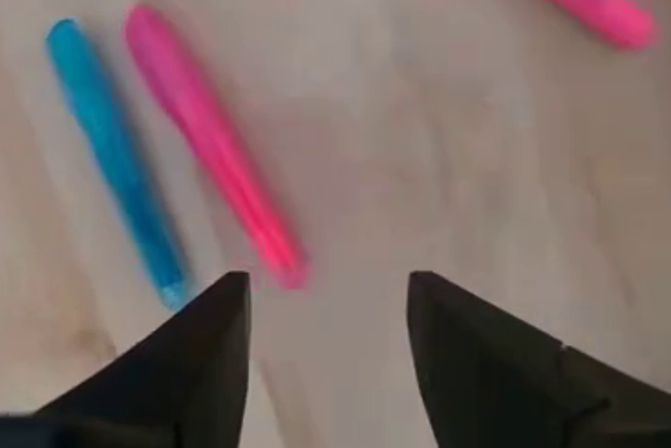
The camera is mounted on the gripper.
In the gripper's forward direction, the gap from the tips to the blue marker measures 6.9 centimetres.
In the photo, the blue marker is found to the left of the gripper.
